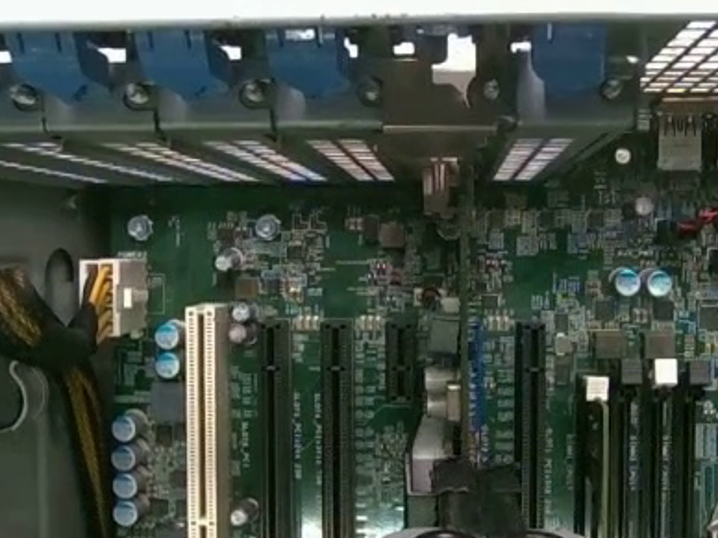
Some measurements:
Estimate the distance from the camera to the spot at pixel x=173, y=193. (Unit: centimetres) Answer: The depth is 24.3 cm.
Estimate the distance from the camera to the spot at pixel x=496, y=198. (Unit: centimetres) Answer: The depth is 22.9 cm.
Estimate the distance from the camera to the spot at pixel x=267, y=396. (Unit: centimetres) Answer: The depth is 23.8 cm.
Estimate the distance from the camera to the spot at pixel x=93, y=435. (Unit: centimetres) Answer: The depth is 23.7 cm.
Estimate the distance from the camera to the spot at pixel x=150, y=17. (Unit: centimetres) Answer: The depth is 8.7 cm.
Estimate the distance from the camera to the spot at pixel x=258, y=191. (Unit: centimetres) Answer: The depth is 24.0 cm.
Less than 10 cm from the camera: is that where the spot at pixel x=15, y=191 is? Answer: no
